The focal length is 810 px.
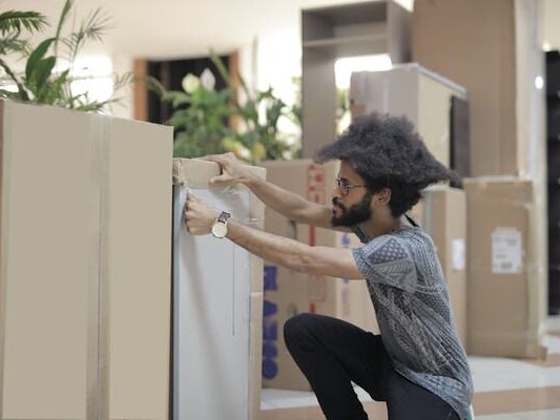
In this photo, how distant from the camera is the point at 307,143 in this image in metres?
4.41

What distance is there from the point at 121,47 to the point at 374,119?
26.5 ft

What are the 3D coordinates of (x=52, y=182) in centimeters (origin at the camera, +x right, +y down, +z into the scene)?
(-43, -5, 152)

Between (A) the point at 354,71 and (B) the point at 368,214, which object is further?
(A) the point at 354,71

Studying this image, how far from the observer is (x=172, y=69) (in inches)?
418

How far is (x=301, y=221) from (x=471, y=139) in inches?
89.5

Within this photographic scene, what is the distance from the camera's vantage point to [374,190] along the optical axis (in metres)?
1.91

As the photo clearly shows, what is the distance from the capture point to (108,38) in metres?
9.13

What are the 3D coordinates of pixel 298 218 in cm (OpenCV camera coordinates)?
(5, 3, 228)

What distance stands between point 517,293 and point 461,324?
1.00 feet

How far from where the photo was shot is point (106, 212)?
5.34ft

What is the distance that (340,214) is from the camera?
1970 mm

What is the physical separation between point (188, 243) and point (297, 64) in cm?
805

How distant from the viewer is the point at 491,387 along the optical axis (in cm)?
318

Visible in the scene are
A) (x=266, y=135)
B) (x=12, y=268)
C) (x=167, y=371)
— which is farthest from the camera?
(x=266, y=135)

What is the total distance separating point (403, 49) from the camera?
177 inches

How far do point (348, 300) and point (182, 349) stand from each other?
1.25m

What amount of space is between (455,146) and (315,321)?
2.12 metres

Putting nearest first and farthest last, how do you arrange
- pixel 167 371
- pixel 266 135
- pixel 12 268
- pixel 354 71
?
pixel 12 268 → pixel 167 371 → pixel 354 71 → pixel 266 135

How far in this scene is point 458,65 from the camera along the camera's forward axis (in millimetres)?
4375

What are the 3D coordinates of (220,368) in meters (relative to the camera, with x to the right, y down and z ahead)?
(-0.15, 0.39, 2.01)

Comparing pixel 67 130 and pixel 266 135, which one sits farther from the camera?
pixel 266 135
